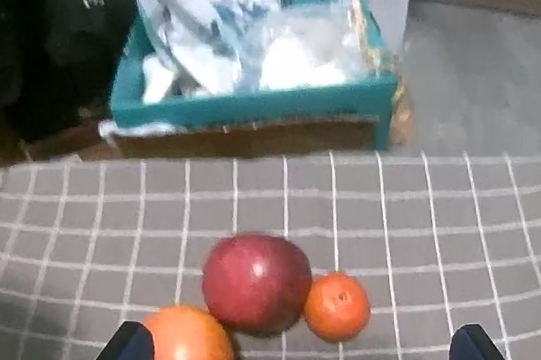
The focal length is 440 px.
Question: Confirm or deny: the red apple seen at x=256, y=284 is wider than 0.03 m.
Answer: Yes

Question: Tell me how far into the scene the small tangerine seen at x=336, y=305 sits, measured from the camera. Answer in m. Leave out the unit.
Answer: 0.272

Question: From this vantage point, how far off is the red apple seen at x=256, y=284 in m? Leave out the unit.
Answer: 0.252

